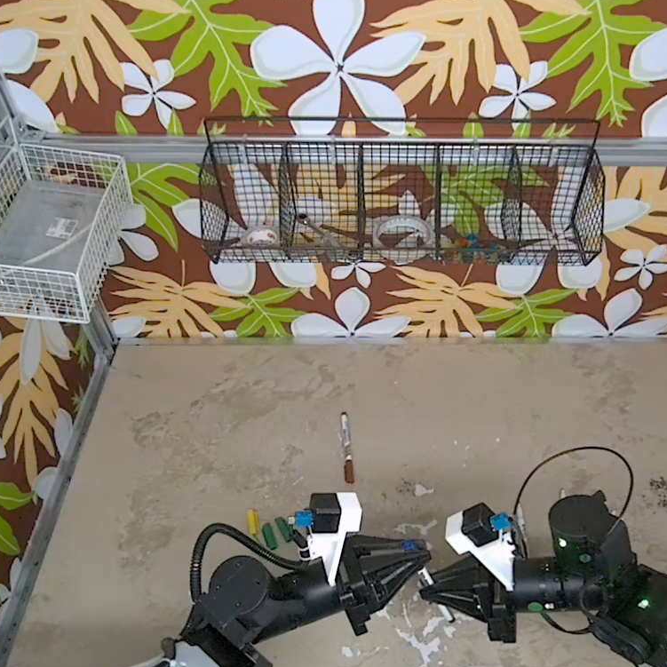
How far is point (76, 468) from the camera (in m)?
1.066
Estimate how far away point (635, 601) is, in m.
0.614
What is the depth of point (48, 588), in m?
0.931
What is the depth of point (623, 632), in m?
0.600
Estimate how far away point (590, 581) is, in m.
0.617
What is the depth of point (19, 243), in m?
0.862
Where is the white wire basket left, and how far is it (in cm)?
(35, 234), 86.9 cm
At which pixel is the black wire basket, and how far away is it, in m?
(363, 189), 0.983 m
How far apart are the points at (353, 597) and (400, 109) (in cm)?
66.5
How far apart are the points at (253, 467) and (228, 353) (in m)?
0.287
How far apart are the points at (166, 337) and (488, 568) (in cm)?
86.2
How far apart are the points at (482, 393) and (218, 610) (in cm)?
68.9
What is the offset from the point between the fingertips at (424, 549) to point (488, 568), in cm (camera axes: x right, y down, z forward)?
6.0, 0.9, -4.7
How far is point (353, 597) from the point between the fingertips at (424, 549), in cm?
10.4
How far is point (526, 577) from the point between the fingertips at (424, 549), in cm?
10.9
